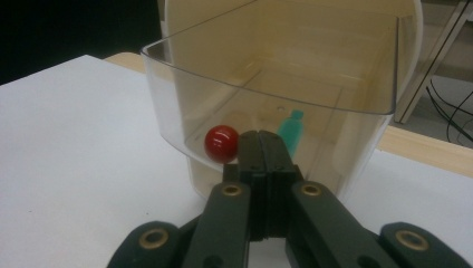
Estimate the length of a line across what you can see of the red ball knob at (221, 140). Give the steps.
True size ≈ 1.8 cm
Endpoints: (221, 125), (221, 162)
Size in the image = 162 - 125 = 37 px
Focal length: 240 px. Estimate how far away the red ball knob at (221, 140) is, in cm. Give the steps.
Distance = focal length * true size / size in the image = 240 * 1.8 / 37 = 11.7 cm
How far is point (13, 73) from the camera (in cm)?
79.4
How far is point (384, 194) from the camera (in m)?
0.261
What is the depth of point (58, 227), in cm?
22.6
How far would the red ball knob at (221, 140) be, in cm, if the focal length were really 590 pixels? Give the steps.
Distance = focal length * true size / size in the image = 590 * 1.8 / 37 = 28.7 cm
